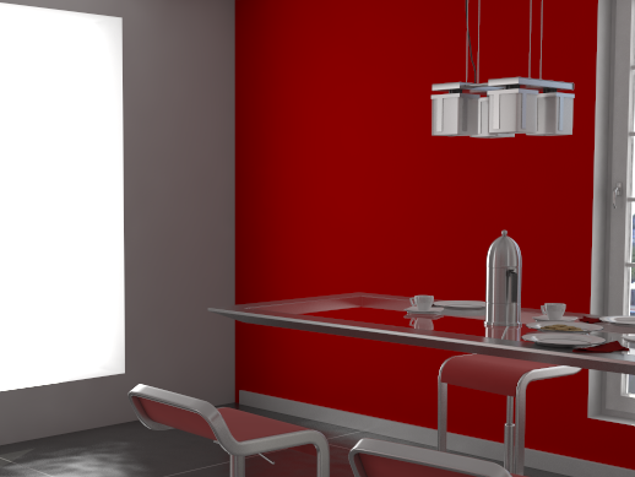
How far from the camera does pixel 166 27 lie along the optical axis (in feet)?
21.5

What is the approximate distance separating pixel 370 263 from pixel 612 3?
1.89 m

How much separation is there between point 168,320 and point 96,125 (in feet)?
4.18

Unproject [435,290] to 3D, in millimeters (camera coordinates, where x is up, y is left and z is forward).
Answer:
(-280, -635, 5972)

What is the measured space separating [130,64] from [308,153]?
3.89ft

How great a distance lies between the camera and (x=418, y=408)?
608cm

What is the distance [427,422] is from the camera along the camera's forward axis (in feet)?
19.8

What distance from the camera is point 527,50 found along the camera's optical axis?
5.55 m

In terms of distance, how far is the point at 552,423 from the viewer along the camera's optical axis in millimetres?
5520

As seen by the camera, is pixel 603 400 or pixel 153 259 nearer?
pixel 603 400

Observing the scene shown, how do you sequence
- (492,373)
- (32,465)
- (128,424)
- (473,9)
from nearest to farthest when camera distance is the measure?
(492,373) → (32,465) → (473,9) → (128,424)

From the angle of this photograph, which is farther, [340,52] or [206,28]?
[206,28]

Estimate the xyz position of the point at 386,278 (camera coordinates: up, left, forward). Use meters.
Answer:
(-0.23, -0.39, 6.20)

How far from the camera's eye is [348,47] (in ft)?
20.8

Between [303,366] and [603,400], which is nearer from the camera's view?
[603,400]

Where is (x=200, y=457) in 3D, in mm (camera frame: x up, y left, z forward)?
(-1147, 610, 5625)

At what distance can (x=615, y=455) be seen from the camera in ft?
17.4

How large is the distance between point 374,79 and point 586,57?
50.8 inches

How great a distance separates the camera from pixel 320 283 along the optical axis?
6541 millimetres

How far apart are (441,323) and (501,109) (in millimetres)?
672

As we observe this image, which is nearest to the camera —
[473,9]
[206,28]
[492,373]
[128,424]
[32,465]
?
[492,373]

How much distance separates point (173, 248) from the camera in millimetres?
6664

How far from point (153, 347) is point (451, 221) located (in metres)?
1.99
